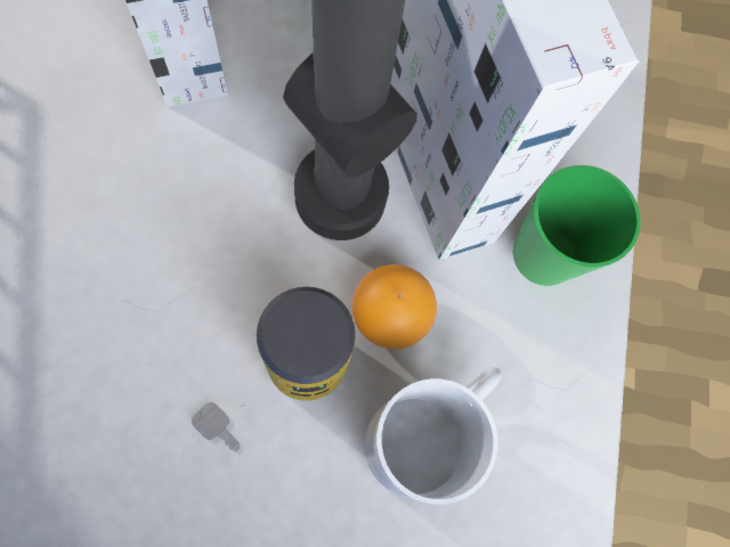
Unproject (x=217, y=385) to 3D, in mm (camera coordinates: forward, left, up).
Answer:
(567, 120, -92)

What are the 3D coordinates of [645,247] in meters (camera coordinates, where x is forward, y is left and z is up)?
(1.314, -0.529, 0.048)

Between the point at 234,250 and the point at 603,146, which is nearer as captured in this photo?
the point at 234,250

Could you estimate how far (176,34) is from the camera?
53.7cm

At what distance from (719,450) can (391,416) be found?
90.7cm

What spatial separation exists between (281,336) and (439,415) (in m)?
0.177

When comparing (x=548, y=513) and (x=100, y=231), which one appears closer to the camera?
(x=548, y=513)

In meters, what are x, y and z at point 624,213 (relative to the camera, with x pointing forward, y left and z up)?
(0.541, -0.202, 0.047)

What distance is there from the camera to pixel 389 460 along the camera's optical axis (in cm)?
55.7

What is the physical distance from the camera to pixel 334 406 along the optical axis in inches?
22.42

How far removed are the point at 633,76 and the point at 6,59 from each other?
0.589 metres

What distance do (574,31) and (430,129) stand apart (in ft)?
0.603

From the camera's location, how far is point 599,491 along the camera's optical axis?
567mm

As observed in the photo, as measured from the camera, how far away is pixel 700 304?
4.236ft

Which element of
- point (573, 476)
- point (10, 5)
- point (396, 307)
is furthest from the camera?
point (10, 5)

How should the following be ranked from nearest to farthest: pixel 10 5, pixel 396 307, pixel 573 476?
1. pixel 396 307
2. pixel 573 476
3. pixel 10 5

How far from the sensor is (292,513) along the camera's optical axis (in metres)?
0.544

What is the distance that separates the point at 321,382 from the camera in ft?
1.514

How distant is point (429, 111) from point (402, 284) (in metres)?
0.132

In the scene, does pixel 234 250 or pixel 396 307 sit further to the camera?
pixel 234 250

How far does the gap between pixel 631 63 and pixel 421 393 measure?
287mm

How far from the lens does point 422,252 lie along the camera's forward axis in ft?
2.006

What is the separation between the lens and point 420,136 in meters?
0.551
